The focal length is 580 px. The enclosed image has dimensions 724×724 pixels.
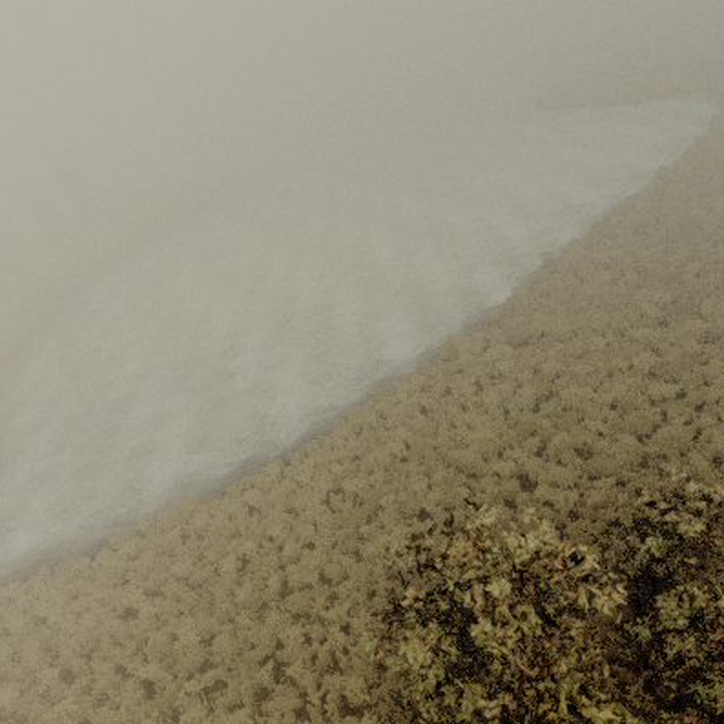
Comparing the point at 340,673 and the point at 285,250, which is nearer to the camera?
the point at 340,673

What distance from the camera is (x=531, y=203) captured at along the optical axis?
112ft

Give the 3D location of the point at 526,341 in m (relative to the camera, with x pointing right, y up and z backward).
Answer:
(5.86, 0.70, -20.96)

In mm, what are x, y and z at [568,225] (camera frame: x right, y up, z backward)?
(10267, 6807, -29412)

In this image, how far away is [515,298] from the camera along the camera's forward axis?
75.7ft

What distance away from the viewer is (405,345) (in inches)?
924

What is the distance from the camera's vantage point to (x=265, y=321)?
29.8 m

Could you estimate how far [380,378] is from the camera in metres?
21.7

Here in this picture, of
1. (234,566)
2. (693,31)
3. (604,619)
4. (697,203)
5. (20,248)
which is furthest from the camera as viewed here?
(693,31)

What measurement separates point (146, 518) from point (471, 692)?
1247 centimetres

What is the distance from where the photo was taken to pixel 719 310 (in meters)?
18.7

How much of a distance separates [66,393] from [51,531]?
1101 cm

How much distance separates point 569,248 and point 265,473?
16.7 metres

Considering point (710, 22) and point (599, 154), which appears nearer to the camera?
point (599, 154)

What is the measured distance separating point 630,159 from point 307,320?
22581mm

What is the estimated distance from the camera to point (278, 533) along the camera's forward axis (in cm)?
1568

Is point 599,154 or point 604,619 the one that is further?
point 599,154

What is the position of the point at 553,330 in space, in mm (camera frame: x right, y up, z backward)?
(6675, 1068, -20497)

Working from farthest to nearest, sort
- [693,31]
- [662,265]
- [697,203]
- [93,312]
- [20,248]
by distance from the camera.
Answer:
[693,31] > [20,248] > [93,312] > [697,203] > [662,265]
